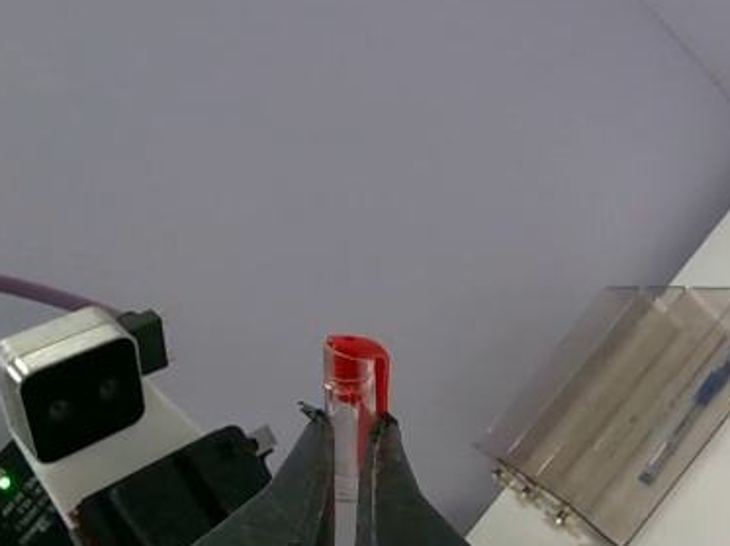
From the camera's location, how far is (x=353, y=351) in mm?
134

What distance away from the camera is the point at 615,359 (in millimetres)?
772

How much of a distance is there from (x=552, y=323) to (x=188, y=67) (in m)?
0.478

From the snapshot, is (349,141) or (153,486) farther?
(349,141)

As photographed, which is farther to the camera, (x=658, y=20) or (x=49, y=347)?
(x=658, y=20)

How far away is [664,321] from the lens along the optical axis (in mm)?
759

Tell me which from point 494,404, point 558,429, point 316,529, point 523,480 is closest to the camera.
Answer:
point 316,529

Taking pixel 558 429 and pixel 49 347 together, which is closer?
pixel 49 347

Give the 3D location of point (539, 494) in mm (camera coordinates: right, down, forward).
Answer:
(161, 204, 689)

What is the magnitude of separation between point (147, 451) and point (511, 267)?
0.649m

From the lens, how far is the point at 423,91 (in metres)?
0.858

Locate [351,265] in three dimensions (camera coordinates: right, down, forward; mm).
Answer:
(-14, -7, 828)

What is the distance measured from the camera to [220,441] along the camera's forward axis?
26.3 cm

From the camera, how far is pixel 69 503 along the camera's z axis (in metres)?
0.255

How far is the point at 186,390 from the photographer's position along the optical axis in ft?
2.548

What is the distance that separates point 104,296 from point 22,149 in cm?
15.9

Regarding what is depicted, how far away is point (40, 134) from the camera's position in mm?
759

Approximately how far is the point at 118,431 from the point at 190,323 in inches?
20.19

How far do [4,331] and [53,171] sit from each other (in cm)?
16.2

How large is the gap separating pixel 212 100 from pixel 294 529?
74.7 centimetres

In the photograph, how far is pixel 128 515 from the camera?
0.238 meters

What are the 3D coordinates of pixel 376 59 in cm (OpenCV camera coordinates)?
(1.3, -22.7, 84.7)

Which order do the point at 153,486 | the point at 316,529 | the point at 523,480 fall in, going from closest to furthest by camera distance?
the point at 316,529
the point at 153,486
the point at 523,480
